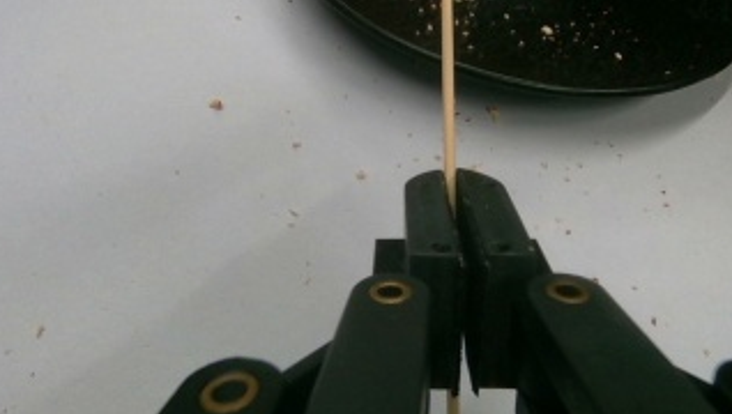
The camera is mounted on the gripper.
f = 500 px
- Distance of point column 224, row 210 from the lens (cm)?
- about 15.1 centimeters
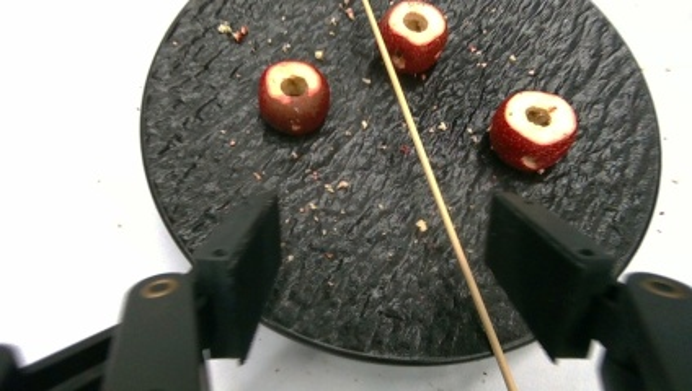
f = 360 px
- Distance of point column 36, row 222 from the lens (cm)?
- about 14.5 centimeters
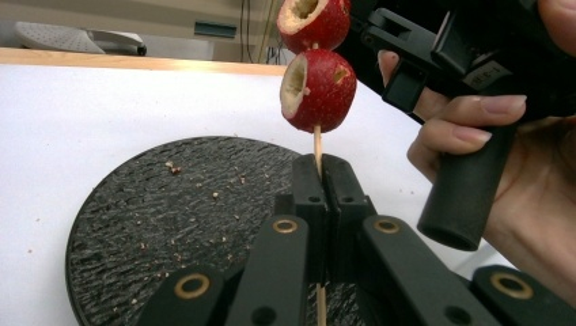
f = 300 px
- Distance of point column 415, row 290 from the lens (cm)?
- about 5.2 centimeters
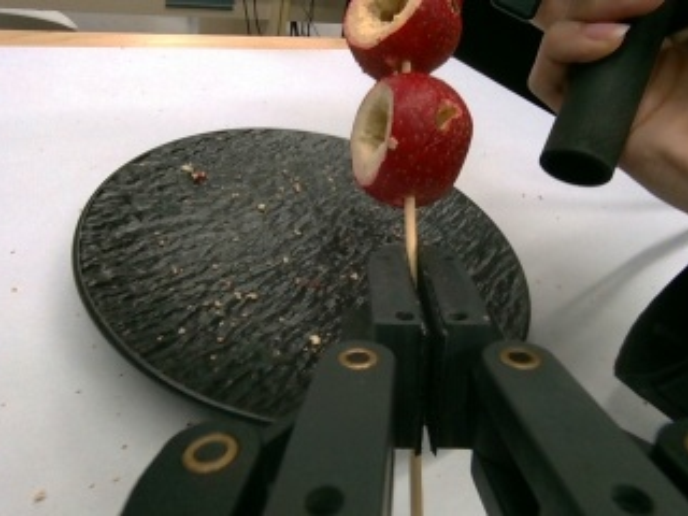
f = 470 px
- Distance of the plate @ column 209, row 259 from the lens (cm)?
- about 21.4 centimeters
